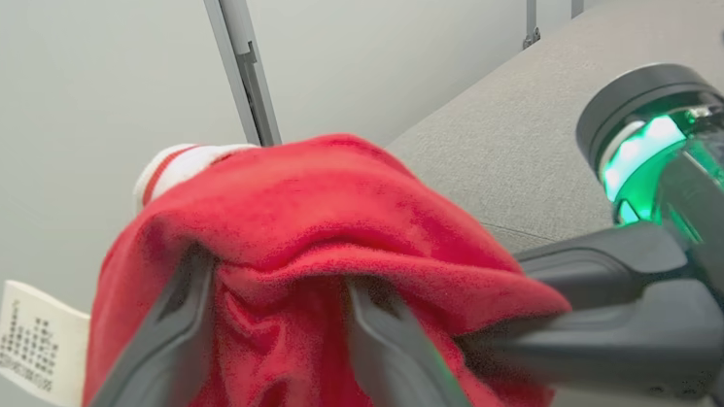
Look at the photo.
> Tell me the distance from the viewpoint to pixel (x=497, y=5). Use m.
around 1.370 m
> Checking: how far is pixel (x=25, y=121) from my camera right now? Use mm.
around 510 mm
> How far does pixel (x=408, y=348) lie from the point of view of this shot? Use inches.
around 3.0 in
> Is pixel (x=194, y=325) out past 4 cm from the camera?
yes
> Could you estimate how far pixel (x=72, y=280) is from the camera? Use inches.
around 23.0 in
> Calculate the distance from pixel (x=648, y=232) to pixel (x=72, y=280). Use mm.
around 654 mm
